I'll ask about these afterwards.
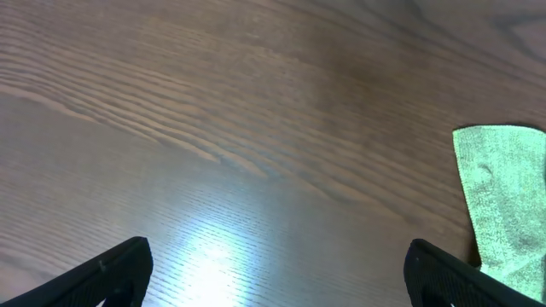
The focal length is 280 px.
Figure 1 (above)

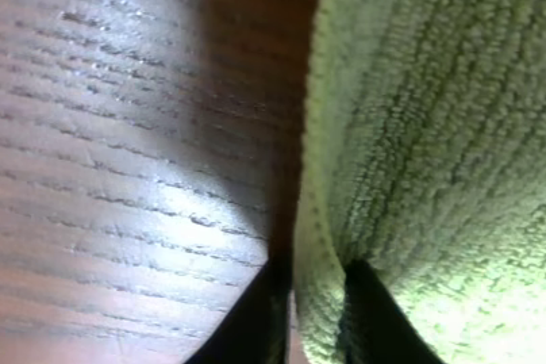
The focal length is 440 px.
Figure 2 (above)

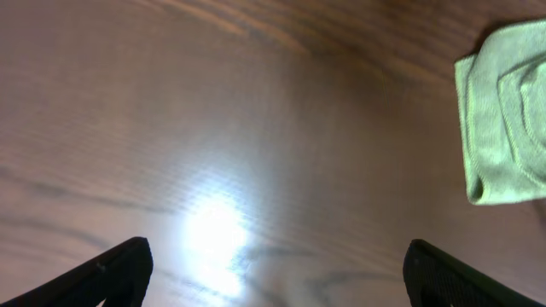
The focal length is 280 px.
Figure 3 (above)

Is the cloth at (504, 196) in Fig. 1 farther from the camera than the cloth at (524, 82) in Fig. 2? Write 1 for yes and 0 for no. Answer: 1
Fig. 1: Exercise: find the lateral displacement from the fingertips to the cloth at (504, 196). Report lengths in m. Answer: 0.256 meters right.
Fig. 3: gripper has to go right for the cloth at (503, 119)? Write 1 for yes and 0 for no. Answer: 1
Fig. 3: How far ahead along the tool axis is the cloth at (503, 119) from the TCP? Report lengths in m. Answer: Around 0.163 meters.
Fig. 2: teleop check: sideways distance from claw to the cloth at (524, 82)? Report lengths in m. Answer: 0.036 meters right.
